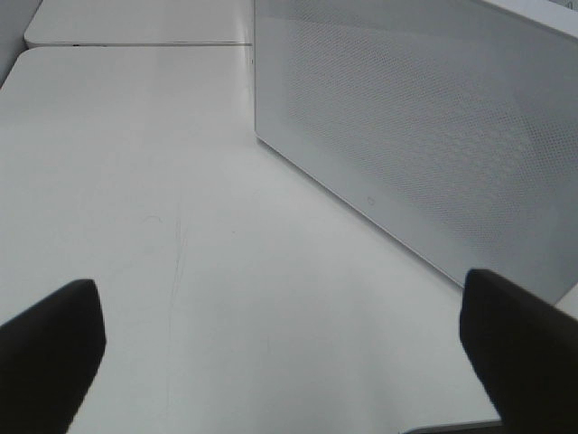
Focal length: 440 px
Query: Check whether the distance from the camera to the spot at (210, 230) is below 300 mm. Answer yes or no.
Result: No.
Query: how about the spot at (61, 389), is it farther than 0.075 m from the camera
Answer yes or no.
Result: Yes.
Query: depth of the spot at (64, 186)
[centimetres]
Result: 50.0
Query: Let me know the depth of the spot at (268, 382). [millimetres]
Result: 364
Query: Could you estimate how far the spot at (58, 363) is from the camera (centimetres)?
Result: 9.9
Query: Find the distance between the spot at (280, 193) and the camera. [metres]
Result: 0.501
